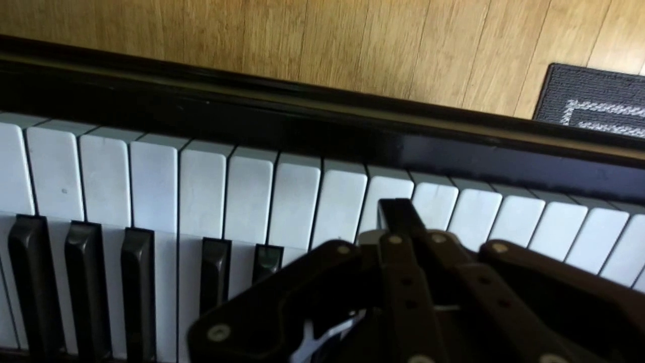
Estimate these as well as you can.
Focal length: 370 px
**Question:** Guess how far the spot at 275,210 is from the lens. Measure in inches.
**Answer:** The camera is 7.3 inches from the spot at 275,210.

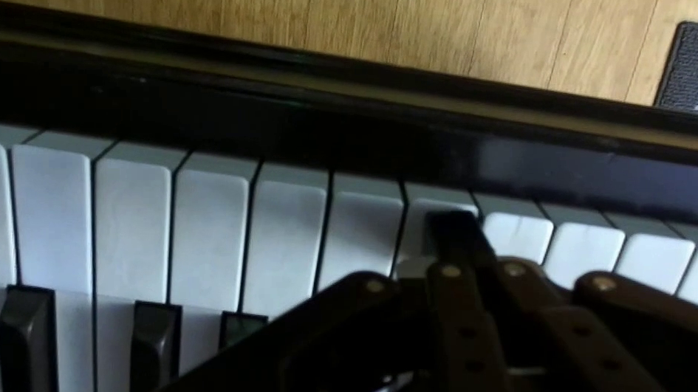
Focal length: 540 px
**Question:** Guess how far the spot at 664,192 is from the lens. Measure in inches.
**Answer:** The camera is 6.9 inches from the spot at 664,192.

